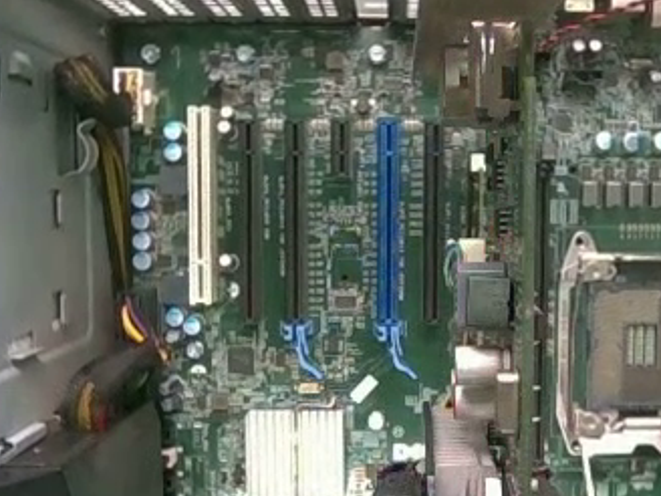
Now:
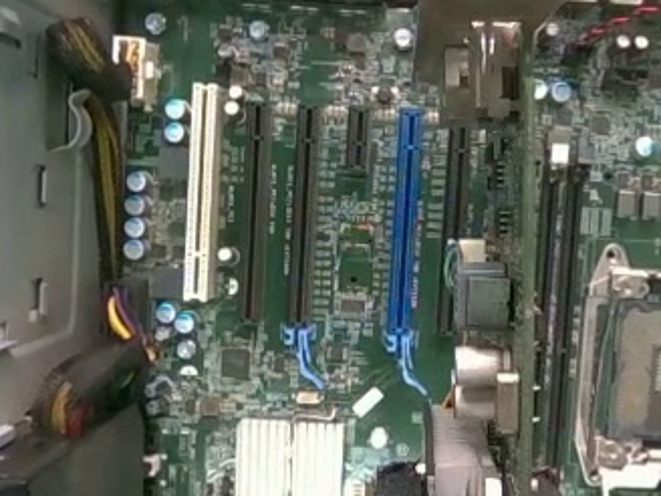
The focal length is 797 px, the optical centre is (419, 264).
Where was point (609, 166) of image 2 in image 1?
[573, 160]
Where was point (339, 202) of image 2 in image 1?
[327, 207]
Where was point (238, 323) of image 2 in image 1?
[241, 323]
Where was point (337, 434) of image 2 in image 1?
[337, 420]
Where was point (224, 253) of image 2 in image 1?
[225, 259]
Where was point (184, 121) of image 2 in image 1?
[181, 141]
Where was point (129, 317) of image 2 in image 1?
[142, 322]
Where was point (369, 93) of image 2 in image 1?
[349, 106]
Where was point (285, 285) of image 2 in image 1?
[282, 285]
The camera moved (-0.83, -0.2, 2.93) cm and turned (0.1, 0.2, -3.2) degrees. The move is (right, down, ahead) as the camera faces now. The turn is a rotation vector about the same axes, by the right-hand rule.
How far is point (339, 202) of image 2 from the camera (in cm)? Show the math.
Match in image 1: (327, 207)
Lens distortion: small
With the camera's turn undone = (327, 207) rotated by (-0.1, -0.2, 3.2) degrees = (327, 203)
Disparity in x = 327 - 339 = -12 px
Pixels from centre = 327 - 419 = -92 px
Depth = (focal length · move right - pixels from centre · move ahead) / disparity = (797 · (-0.83) - (-92) · 2.93) / (-12) = (-661.51 - (-269.56)) / (-12) = -391.95 / (-12) = 32.7 cm
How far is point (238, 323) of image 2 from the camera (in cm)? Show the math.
Match in image 1: (241, 323)
Lens distortion: small
With the camera's turn undone = (241, 323) rotated by (-0.1, -0.2, 3.2) degrees = (235, 314)
Disparity in y = 314 - 323 = -9 px, too small to triangulate
Depth ≈ 32.7 cm
